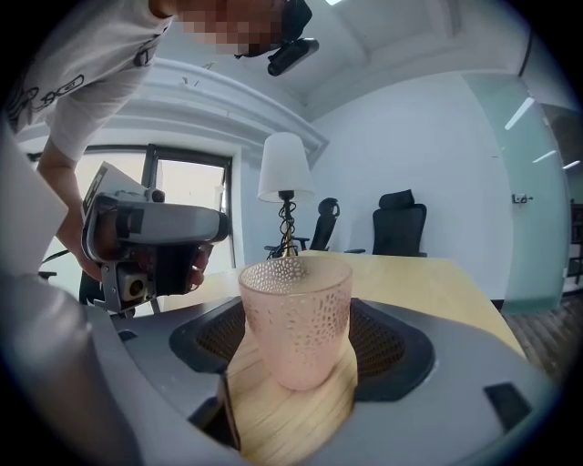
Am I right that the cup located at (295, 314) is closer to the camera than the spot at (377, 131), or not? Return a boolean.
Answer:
true
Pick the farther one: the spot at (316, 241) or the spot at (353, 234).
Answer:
the spot at (353, 234)
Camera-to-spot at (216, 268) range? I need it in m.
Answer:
roughly 1.49m
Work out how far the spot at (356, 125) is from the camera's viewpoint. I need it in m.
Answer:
roughly 1.33m
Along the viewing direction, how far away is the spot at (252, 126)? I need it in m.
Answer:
roughly 1.27m
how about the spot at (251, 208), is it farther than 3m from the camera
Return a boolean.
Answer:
false
